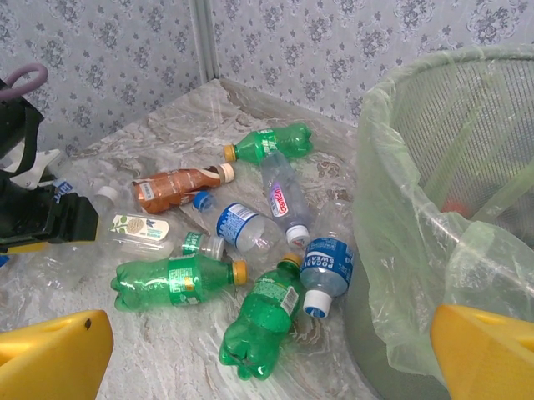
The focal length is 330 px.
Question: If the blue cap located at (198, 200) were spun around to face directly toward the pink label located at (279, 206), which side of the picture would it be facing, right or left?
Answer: Right.

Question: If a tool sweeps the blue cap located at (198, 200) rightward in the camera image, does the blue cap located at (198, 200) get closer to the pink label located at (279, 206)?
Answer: Yes.

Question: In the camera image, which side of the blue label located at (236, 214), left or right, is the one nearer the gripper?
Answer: Right.

